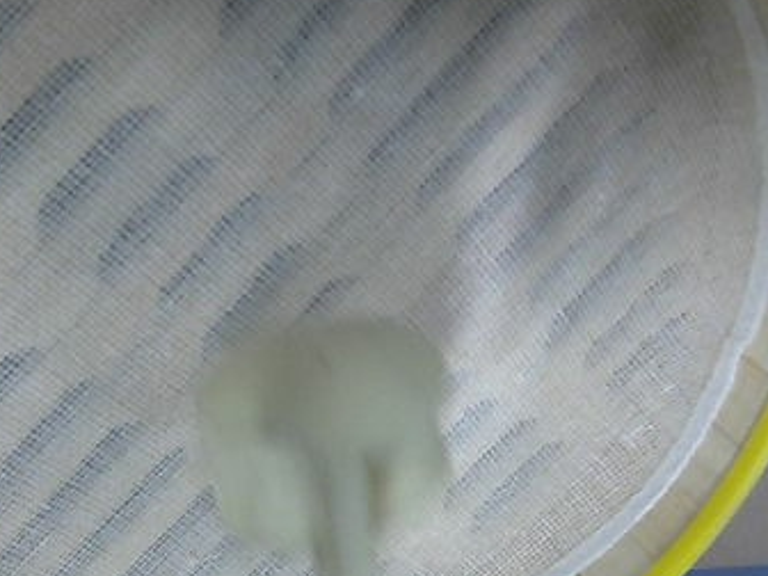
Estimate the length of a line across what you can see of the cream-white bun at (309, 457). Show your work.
Physical span ≈ 5.7 cm
Edge pixels: (205, 460), (447, 454)
Span in pixels = sqrt((447 - 205)^2 + (460 - 454)^2) = 242 px
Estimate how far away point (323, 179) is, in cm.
20.7
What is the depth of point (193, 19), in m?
0.18
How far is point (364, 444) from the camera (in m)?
0.22
